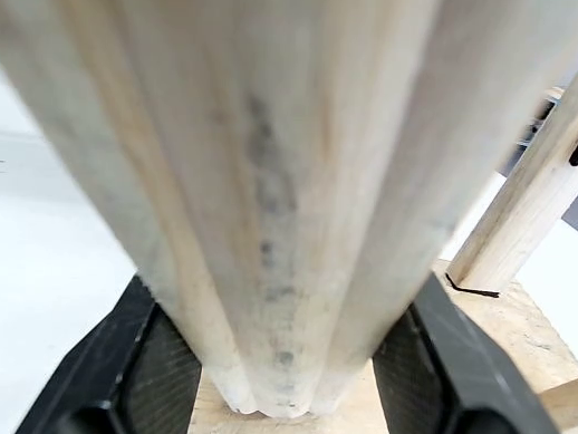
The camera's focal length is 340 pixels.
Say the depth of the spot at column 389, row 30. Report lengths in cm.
3.2 cm

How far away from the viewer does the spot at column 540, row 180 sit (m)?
0.188 m

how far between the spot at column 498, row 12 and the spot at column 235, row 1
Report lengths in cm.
2.4 cm

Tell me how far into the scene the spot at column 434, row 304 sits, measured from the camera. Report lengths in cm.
6.3 cm

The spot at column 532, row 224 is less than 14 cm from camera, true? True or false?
false

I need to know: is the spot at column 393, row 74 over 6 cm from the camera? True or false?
false

